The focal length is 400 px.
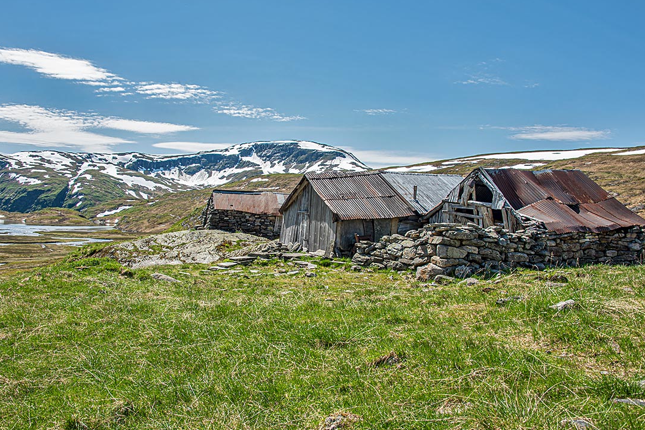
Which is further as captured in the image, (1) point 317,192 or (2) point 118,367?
(1) point 317,192

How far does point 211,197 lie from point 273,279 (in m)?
25.4

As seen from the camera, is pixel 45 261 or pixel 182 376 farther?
pixel 45 261

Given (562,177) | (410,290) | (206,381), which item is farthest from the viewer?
(562,177)

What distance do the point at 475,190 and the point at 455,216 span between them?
6.03 ft

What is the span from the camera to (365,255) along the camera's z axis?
1968cm

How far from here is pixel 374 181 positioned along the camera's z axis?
2750cm

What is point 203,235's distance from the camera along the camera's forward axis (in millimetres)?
30933

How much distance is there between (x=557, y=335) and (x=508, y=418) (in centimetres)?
291

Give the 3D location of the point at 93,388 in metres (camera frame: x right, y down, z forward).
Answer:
(-3.46, 2.62, 5.95)

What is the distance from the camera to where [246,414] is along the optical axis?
16.4 ft

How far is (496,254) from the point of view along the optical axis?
48.2ft

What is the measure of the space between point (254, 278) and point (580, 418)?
13.0m

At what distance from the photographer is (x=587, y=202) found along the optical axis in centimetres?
1851

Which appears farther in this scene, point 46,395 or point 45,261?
point 45,261

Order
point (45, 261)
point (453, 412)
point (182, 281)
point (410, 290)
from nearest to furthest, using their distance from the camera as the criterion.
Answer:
point (453, 412), point (410, 290), point (182, 281), point (45, 261)

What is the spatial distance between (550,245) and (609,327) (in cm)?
976

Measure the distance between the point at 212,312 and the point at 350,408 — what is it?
5320mm

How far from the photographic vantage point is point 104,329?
838 centimetres

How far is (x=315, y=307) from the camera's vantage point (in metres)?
9.63

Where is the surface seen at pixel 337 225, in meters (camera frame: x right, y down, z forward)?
(0.84, 0.62, 22.96)

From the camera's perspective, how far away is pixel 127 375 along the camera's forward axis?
6.24 m

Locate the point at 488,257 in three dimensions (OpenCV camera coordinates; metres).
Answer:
(6.10, 1.58, 14.63)
